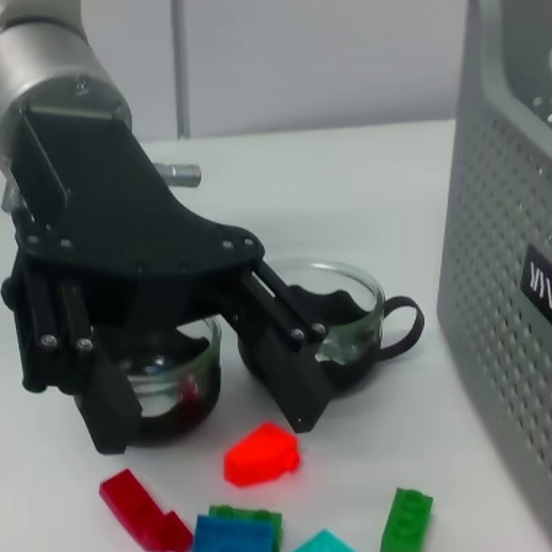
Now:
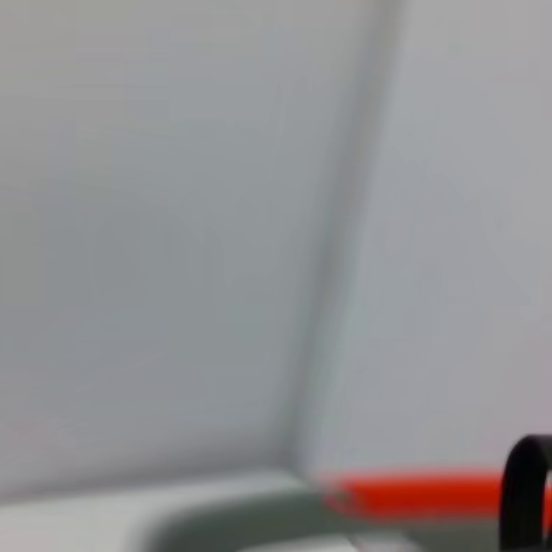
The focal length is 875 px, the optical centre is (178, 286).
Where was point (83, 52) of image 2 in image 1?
out of view
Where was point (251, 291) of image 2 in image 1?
out of view
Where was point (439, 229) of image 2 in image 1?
out of view
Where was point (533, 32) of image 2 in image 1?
out of view
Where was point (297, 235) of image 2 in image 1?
out of view
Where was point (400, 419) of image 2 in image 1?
out of view
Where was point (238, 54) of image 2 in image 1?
out of view
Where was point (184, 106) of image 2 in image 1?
out of view
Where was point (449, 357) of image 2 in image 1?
out of view
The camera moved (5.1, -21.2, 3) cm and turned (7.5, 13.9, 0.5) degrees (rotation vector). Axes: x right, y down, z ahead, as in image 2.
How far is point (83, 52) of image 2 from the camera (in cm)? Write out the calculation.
In image 1: out of view, so can't triangulate
Estimated depth ~ 59.6 cm
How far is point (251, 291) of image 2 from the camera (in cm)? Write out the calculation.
In image 1: out of view, so can't triangulate
Estimated depth ~ 71.4 cm
